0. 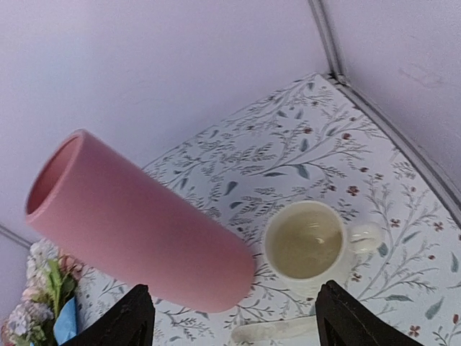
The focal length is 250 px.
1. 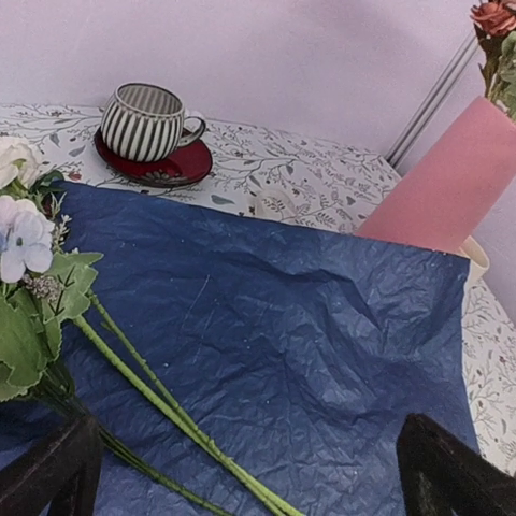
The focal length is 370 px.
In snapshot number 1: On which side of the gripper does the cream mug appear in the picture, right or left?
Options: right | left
left
